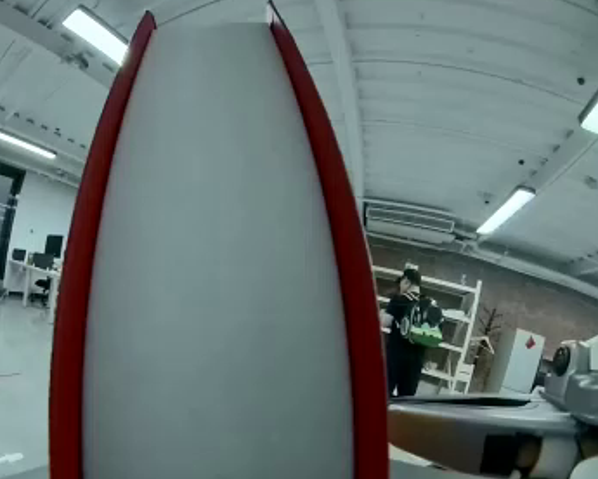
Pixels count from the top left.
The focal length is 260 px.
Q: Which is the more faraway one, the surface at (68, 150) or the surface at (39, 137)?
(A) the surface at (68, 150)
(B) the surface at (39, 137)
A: (A)
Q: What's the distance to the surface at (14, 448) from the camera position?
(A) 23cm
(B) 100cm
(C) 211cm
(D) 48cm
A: (D)
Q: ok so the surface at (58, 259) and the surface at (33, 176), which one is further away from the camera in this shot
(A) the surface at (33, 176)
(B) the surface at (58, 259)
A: (A)
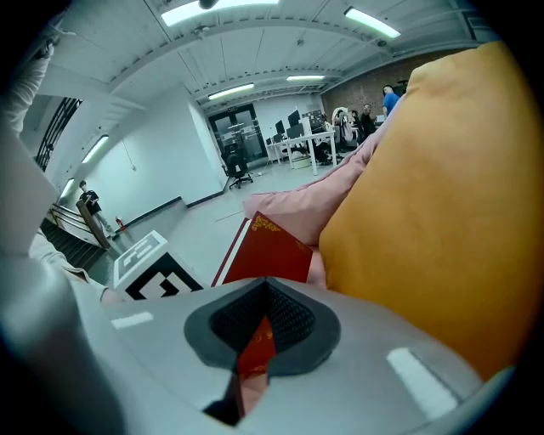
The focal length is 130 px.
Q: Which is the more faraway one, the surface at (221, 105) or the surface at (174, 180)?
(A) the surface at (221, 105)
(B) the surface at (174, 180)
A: (A)
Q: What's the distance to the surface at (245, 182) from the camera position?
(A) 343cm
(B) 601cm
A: (A)
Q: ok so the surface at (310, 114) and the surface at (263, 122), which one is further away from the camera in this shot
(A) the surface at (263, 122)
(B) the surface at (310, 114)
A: (A)
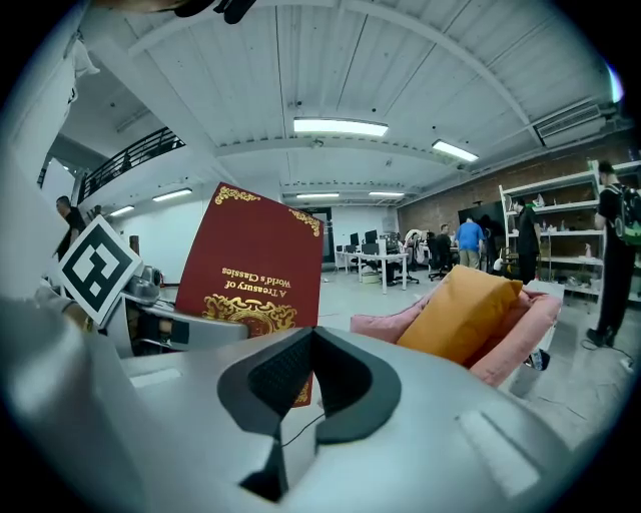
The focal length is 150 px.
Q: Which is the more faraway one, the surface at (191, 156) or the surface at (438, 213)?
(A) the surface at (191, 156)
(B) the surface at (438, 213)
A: (B)
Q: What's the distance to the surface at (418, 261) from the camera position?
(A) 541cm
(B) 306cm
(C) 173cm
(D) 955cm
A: (B)
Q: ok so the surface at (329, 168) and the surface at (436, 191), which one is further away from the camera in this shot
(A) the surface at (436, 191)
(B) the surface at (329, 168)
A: (A)
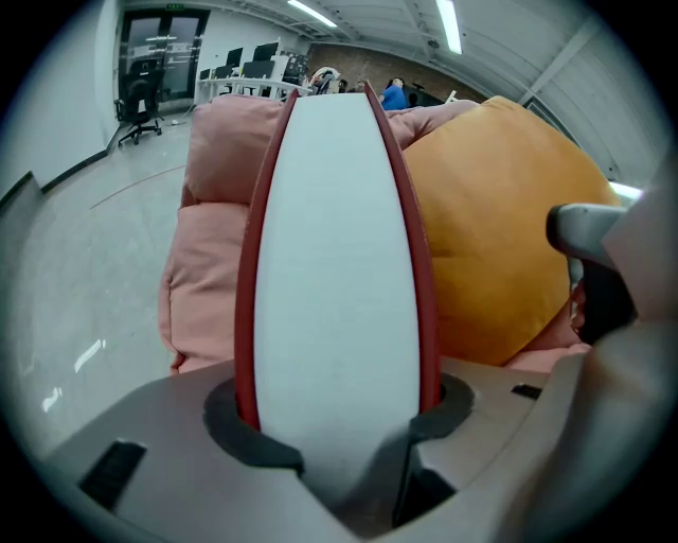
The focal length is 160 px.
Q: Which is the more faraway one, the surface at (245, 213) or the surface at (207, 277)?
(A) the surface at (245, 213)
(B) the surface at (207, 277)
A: (A)
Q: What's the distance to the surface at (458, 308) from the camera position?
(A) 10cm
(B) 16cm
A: (B)
